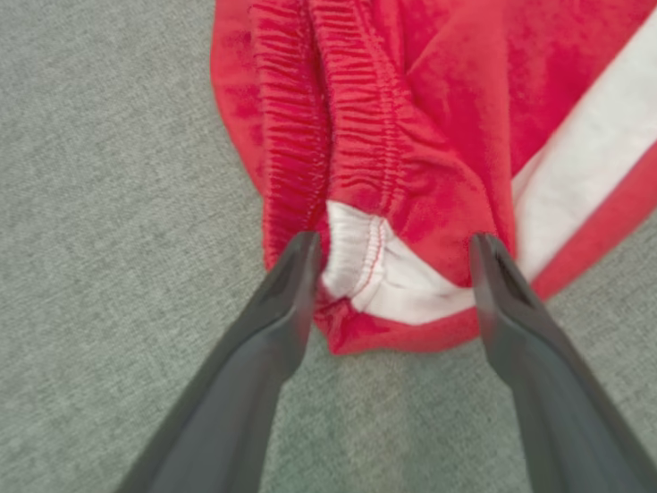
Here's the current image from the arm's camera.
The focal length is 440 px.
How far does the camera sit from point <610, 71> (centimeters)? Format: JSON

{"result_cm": 8.7}

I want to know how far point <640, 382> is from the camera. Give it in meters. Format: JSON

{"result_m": 0.104}

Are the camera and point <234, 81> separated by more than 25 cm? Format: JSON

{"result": false}

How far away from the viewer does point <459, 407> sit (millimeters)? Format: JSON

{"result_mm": 106}

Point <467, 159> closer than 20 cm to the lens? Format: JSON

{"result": true}

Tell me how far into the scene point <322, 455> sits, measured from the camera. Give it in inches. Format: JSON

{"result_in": 4.2}

